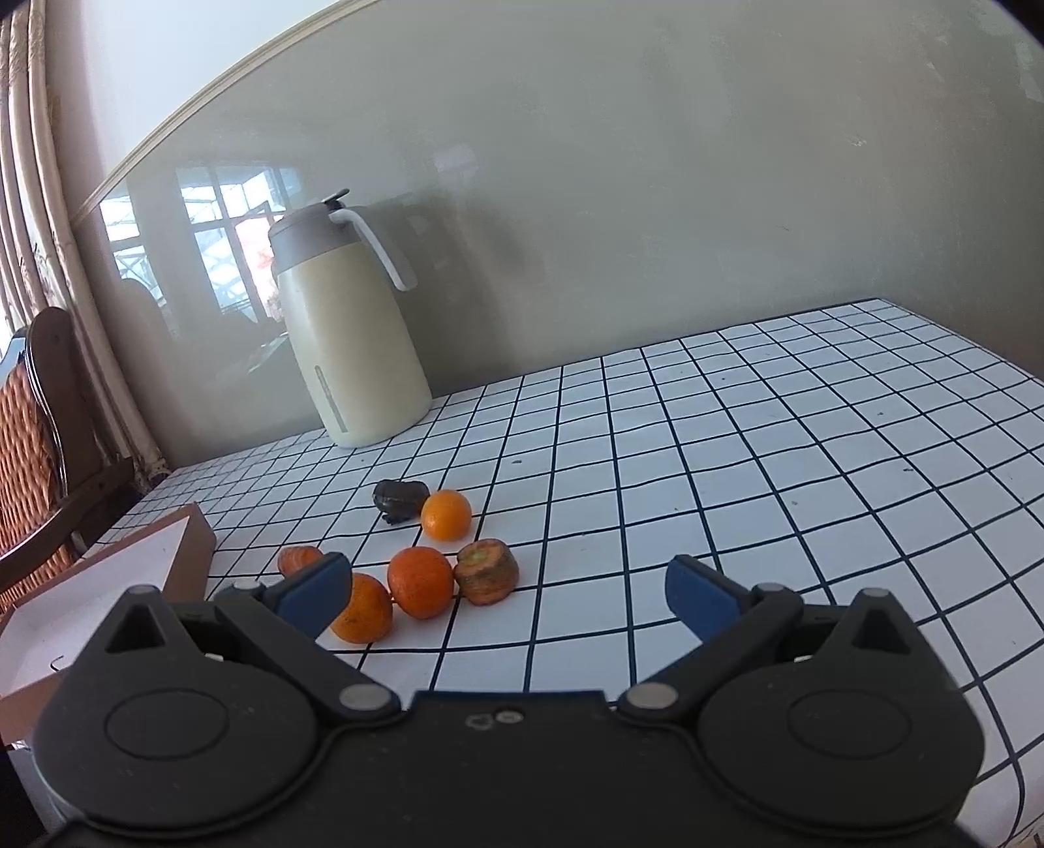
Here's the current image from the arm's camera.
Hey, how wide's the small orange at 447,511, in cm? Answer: 3.3
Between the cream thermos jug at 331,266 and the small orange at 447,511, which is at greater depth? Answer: cream thermos jug
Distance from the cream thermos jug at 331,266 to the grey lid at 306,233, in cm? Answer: 4.7
